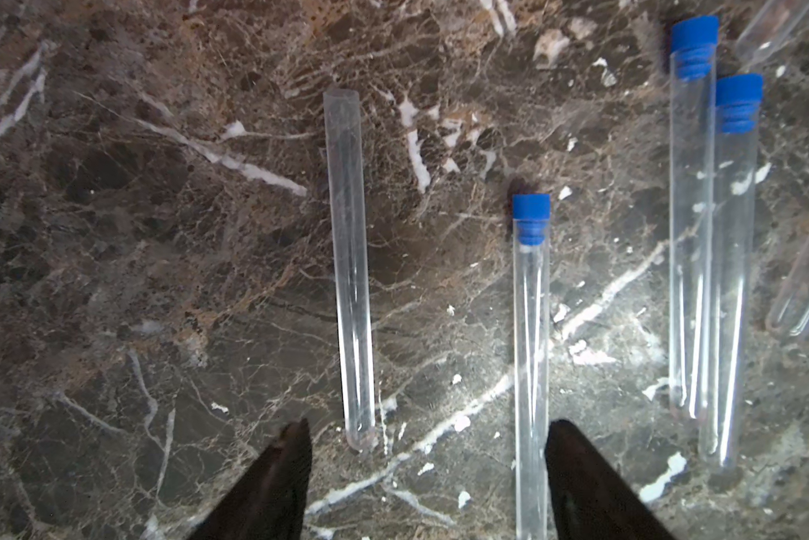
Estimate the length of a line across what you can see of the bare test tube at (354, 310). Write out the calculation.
Real span ≈ 16.1 cm
Edge pixels: (341, 89), (363, 452)
Span in pixels = √((363 − 341)² + (452 − 89)²) = 364 px
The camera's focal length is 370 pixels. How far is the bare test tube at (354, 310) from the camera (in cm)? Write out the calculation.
Distance = focal length × real span ÷ span in pixels = 370 × 16.1 ÷ 364 = 16.4 cm
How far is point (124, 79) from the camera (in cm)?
17.2
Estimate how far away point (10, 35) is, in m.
0.173
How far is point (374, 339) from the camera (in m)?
0.176
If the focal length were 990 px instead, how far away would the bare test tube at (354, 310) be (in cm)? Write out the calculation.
Distance = focal length × real span ÷ span in pixels = 990 × 16.1 ÷ 364 = 43.8 cm
